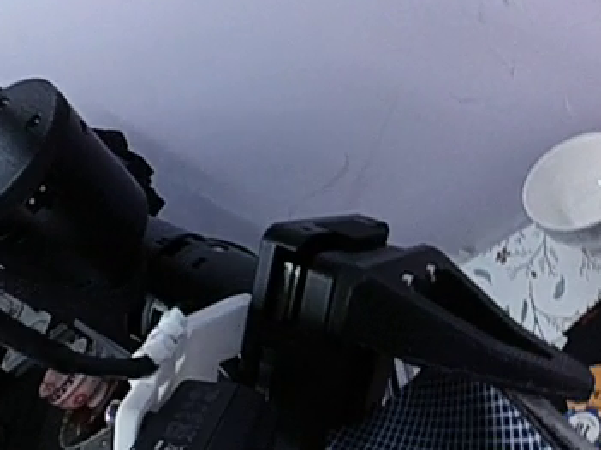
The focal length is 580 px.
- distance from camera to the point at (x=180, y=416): 0.120 meters
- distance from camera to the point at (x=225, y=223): 0.643 meters
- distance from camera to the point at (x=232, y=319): 0.169 meters
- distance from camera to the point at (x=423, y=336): 0.151 meters
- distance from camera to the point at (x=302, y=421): 0.167 meters
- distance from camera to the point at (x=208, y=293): 0.199 meters
